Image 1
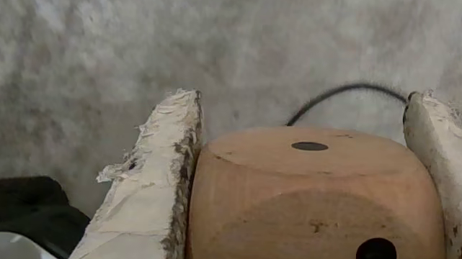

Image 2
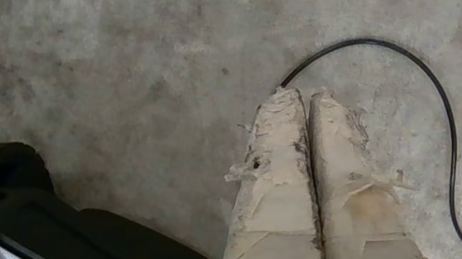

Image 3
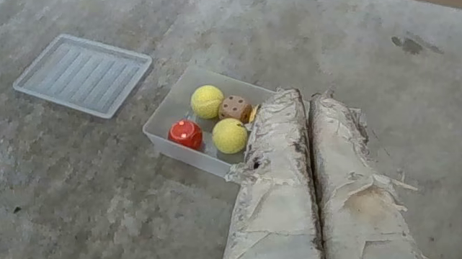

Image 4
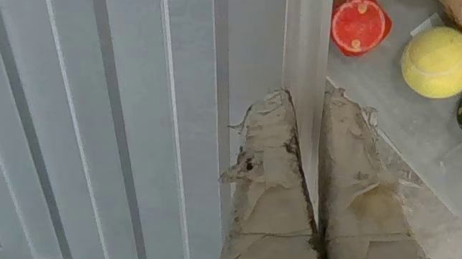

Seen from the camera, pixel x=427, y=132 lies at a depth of 18.8 inches.
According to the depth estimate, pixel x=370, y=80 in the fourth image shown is 18.2 inches from the camera.
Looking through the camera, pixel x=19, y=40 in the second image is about 21.4 inches away.
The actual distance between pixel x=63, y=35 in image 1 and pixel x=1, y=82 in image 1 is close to 4.1 inches.
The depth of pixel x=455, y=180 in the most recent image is 18.4 inches.
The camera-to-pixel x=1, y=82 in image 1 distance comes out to 24.5 inches.
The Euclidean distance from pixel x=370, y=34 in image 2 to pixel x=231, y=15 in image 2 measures 6.0 inches.
